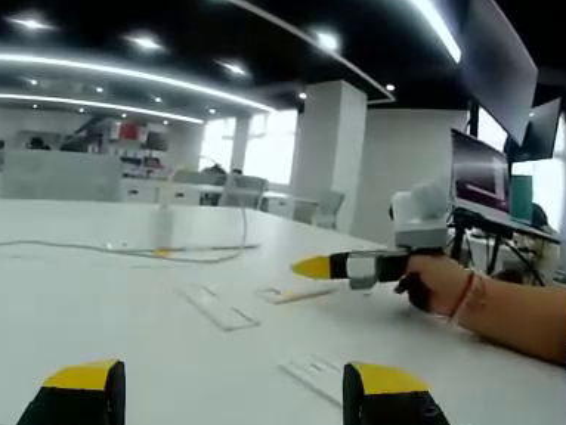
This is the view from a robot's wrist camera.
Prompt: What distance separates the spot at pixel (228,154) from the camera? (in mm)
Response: Approximately 6139 mm

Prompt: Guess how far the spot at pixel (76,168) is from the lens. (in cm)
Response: Approximately 95.9 cm

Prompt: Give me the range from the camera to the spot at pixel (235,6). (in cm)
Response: Approximately 301.6 cm

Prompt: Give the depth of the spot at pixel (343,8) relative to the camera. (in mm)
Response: Approximately 2809 mm

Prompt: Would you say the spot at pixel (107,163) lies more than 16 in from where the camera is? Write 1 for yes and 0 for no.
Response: 1

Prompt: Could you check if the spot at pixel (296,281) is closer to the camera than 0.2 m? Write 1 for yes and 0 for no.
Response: 0

